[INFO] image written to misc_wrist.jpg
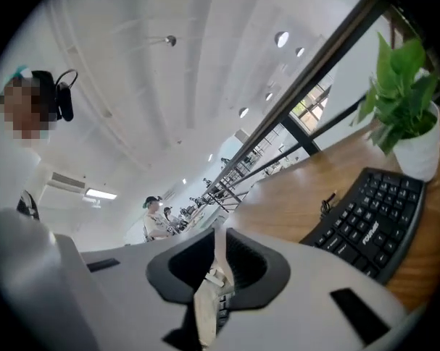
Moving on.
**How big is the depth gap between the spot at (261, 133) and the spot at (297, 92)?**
29.5 cm

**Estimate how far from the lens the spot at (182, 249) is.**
6.3 cm

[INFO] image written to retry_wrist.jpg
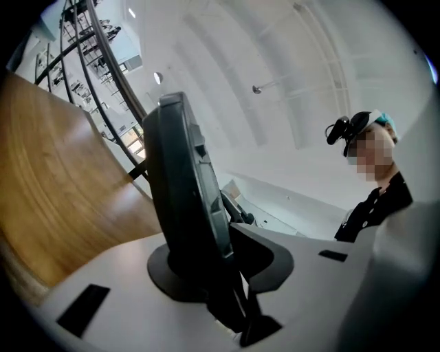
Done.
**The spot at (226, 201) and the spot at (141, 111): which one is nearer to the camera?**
The spot at (226, 201)

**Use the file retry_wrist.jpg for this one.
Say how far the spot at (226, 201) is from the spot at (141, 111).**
74.8 cm

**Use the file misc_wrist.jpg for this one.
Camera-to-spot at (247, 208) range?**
62.5 cm

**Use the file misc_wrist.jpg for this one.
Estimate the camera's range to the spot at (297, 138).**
47.9 cm

